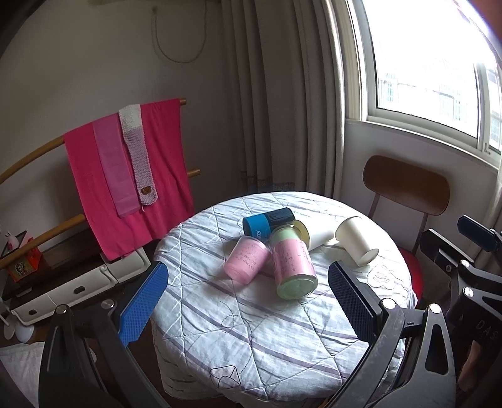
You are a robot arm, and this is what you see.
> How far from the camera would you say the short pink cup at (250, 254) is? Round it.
0.33 m
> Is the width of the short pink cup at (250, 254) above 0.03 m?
Yes
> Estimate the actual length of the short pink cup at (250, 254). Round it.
0.09 m
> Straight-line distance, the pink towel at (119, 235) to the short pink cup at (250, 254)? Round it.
0.98 m
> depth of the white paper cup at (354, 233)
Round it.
0.34 m
